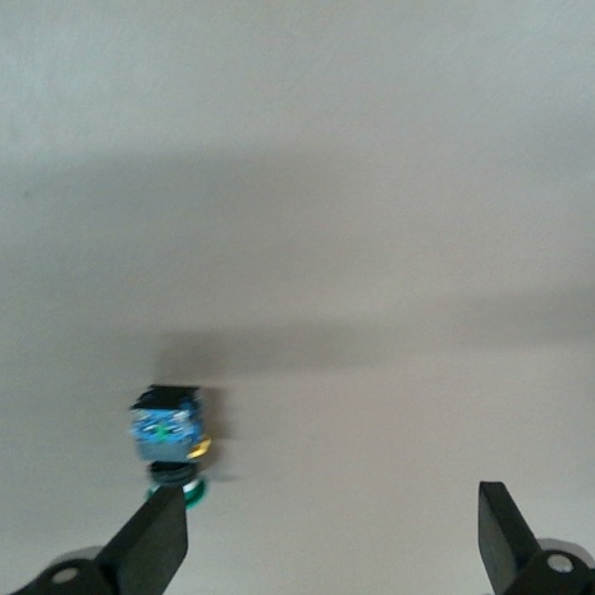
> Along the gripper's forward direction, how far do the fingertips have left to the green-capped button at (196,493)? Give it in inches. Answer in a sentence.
Along where the gripper points, the separation between its tips and the green-capped button at (196,493) is 6.2 inches.
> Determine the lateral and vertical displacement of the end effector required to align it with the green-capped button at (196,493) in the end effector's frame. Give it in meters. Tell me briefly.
Shift 0.103 meters left and 0.075 meters down.
